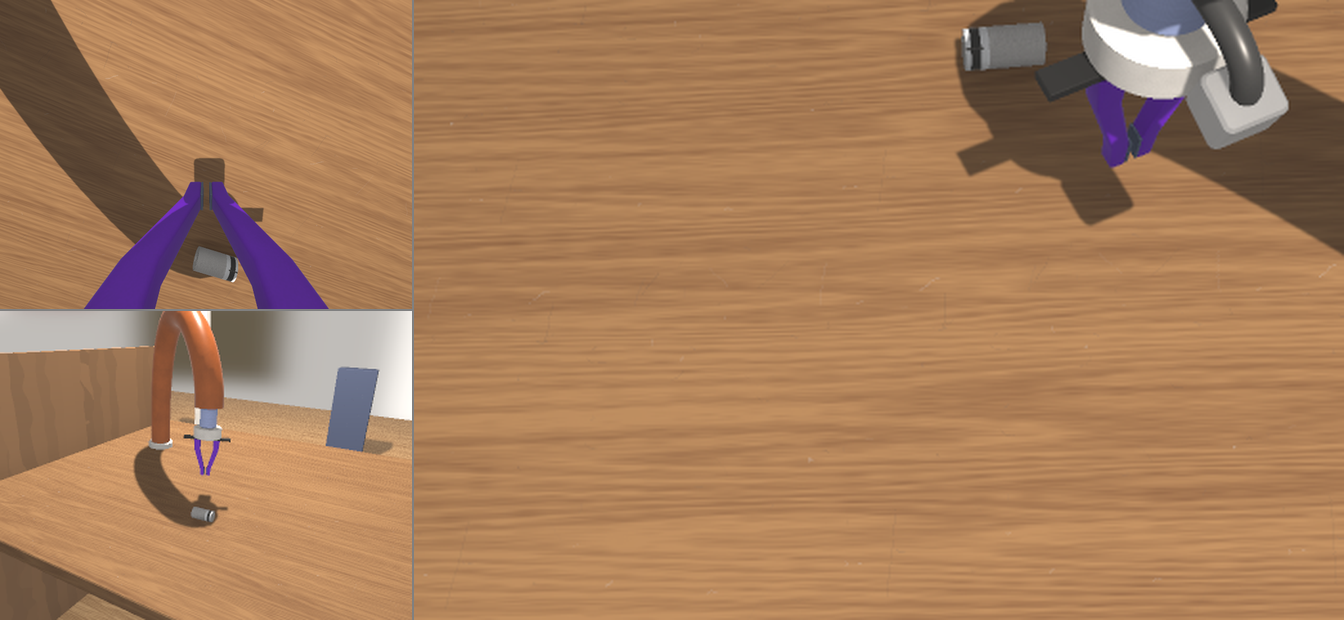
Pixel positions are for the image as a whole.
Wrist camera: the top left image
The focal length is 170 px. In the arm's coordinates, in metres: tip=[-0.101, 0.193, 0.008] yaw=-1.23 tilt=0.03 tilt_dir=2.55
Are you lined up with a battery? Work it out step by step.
Battery: at (215, 264)
Where the gripper would land: (208, 162)
Error right in the picture ~ 0.011 m
Error up in the picture ~ -0.116 m
Picture right, in the arm's axes = (cos(yaw), sin(yaw)) = (cos(-1.23), sin(-1.23)) = (0.334, -0.942)
Picture up, in the arm's axes = (-sin(yaw), cos(yaw)) = (0.942, 0.334)
Move = error right * picture right + error up * picture up = 0.011 * (0.334, -0.942) + (-0.116) * (0.942, 0.334) = (-0.106, -0.049) m
New position = tip + move = (-0.101, 0.193) + (-0.106, -0.049) = (-0.207, 0.144) m
Distance to move = sqrt((-0.106)**2 + (-0.049)**2) = 0.117 m
Lined up (within 0.02 m)? 0.117 >= 0.02, so no
